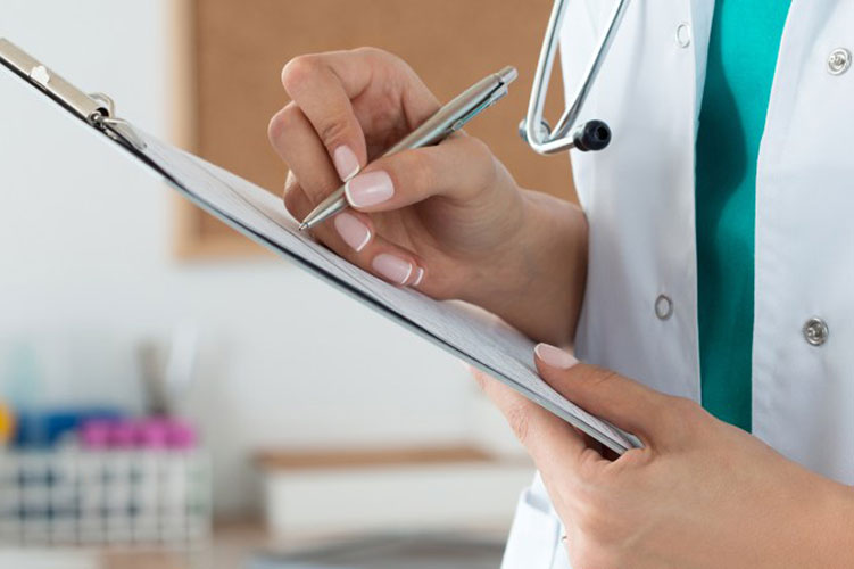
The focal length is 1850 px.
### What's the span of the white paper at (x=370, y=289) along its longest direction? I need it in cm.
It comes to about 26.2 cm.

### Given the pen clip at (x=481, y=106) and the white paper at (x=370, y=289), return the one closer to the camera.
Should be the white paper.

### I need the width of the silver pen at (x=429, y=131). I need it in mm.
Somewhere near 12 mm.

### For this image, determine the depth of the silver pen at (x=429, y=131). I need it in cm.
Looks like 93.0 cm.

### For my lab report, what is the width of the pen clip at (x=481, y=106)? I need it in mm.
I'd put it at 3 mm.

